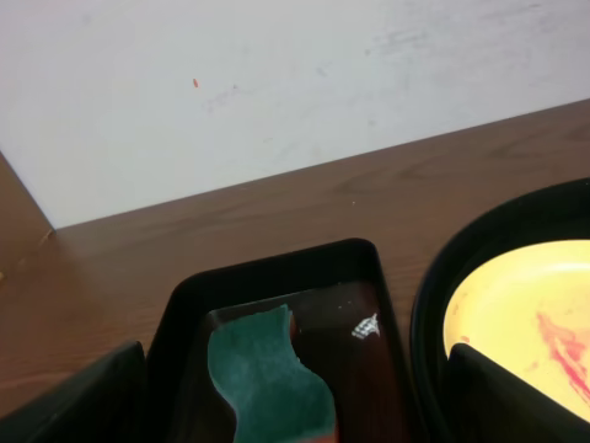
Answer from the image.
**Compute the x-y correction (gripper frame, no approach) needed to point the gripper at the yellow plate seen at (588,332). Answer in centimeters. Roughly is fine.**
Right by 19 centimeters, down by 10 centimeters.

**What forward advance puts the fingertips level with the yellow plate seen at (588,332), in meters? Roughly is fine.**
About 0.13 meters.

